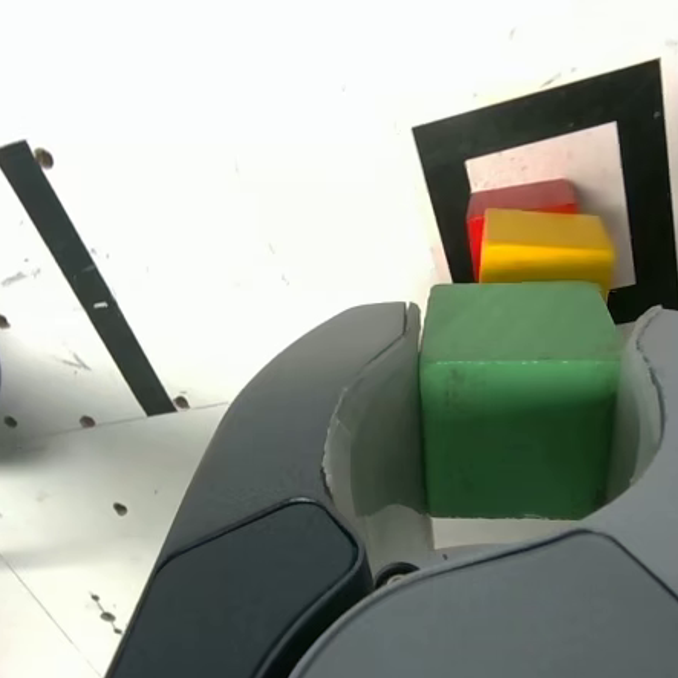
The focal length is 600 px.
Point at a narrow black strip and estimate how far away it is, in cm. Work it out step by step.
Pixel: (20, 169)
Edge pixels: (7, 146), (161, 412)
Size in the image = sqrt((161 - 7)^2 + (412 - 146)^2) = 307 px
Physical size ≈ 14.8 cm
Depth = focal length * physical size / size in the image = 600 * 14.8 / 307 = 28.9 cm
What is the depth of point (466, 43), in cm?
22.7
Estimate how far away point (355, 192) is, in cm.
26.0
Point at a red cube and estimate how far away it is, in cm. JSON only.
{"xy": [554, 196], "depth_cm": 22.6}
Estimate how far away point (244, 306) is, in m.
0.295
